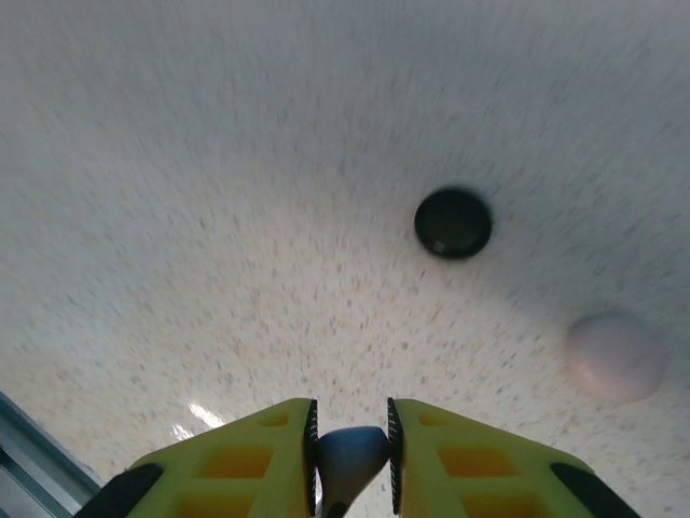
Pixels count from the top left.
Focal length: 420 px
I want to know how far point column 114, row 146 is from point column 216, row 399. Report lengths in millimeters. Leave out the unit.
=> 231
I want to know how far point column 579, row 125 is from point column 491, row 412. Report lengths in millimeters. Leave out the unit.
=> 197
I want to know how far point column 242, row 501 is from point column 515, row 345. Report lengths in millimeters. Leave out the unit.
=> 235
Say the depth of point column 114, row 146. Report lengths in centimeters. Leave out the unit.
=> 35.6
